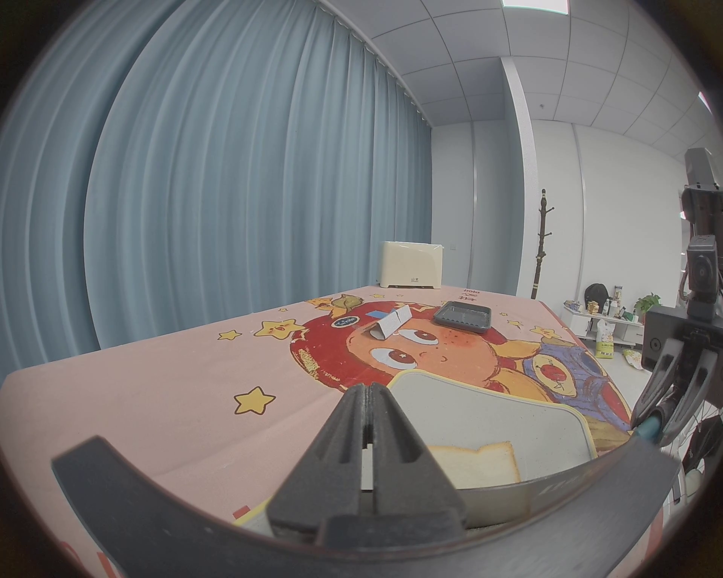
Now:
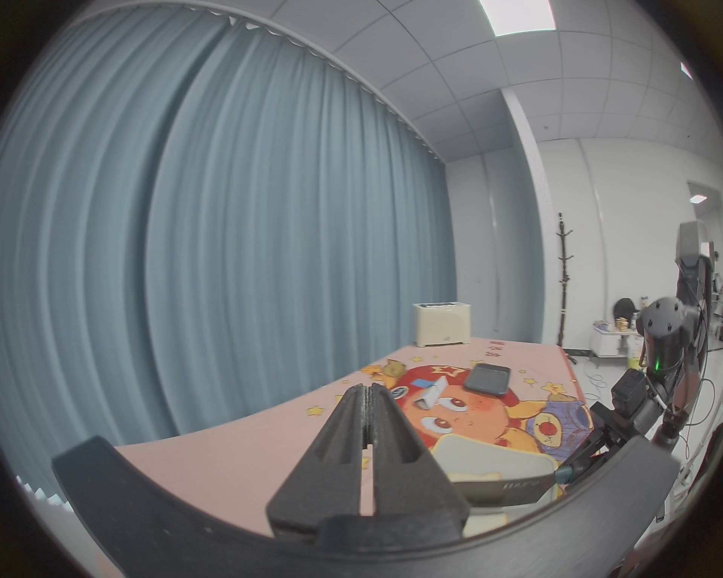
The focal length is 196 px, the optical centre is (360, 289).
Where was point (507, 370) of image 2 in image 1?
[486, 311]
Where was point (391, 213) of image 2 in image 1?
[367, 161]
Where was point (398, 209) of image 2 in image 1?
[376, 159]
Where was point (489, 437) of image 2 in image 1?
[474, 377]
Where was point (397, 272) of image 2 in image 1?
[368, 224]
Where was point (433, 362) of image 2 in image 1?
[396, 299]
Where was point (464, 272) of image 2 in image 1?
[440, 239]
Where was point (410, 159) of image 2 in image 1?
[395, 113]
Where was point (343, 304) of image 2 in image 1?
[305, 248]
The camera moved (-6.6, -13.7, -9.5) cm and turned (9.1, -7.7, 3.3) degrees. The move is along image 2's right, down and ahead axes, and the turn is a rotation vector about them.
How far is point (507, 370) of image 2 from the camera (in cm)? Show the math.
Match in image 1: (486, 311)
Lens distortion: too large to triangulate
Depth by eye ≈ 44.8 cm
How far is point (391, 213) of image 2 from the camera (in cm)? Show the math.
Match in image 1: (367, 161)
Lens distortion: too large to triangulate
Depth by eye ≈ 157.7 cm
